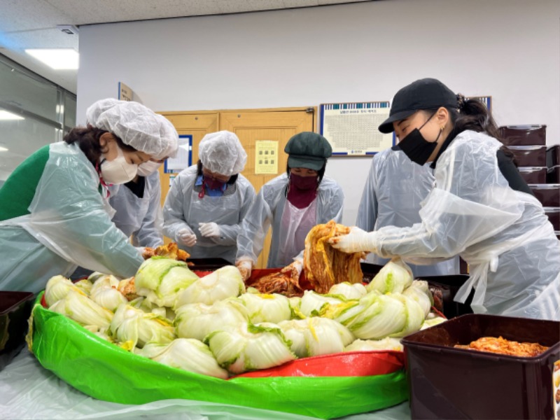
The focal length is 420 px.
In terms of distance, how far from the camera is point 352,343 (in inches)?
41.7

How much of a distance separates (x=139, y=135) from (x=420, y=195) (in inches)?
72.3

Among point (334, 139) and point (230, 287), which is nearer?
point (230, 287)

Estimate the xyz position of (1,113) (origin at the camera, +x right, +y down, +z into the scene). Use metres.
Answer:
(-4.15, -1.44, 6.27)

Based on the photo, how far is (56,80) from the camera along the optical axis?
6957 mm

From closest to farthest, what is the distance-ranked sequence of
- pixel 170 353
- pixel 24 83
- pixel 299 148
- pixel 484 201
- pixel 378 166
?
pixel 170 353 < pixel 484 201 < pixel 299 148 < pixel 378 166 < pixel 24 83

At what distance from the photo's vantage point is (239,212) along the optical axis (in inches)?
127

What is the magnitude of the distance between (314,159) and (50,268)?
58.7 inches

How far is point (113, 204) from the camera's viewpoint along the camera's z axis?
9.81 ft

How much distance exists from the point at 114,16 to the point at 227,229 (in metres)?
3.39

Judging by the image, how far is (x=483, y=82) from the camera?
165 inches

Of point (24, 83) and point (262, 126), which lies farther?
point (24, 83)

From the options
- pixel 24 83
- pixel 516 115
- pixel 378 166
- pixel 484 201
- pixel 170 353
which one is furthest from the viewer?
pixel 24 83

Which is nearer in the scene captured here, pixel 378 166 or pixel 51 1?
pixel 378 166

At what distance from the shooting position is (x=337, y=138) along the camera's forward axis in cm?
447

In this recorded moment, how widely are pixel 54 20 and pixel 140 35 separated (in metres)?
1.00

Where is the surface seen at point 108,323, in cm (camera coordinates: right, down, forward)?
(-50, 33, 123)

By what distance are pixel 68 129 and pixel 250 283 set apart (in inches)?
285

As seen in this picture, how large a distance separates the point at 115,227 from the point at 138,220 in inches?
57.3

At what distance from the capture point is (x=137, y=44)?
503 cm

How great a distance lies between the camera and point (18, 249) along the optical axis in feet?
5.51

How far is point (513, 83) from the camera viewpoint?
4125 mm

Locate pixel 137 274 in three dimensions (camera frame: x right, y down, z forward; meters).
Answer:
(-0.45, 0.21, 1.33)
